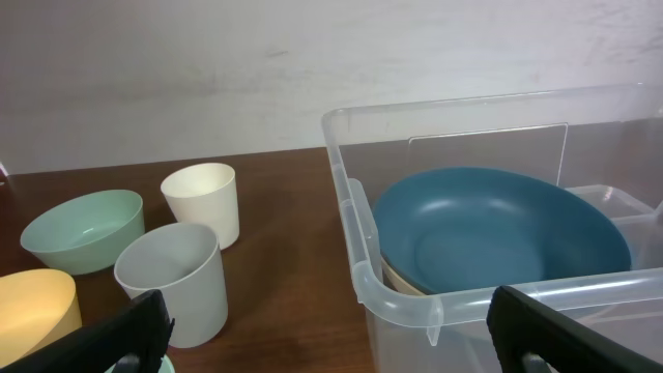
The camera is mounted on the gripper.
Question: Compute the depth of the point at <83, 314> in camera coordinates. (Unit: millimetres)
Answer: 312

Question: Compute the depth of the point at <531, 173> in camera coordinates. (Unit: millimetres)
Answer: 417

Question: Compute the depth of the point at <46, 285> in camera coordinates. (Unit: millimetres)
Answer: 298

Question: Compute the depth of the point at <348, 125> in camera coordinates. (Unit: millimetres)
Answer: 362

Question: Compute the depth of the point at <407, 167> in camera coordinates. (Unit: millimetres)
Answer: 396

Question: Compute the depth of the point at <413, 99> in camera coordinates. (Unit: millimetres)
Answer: 593

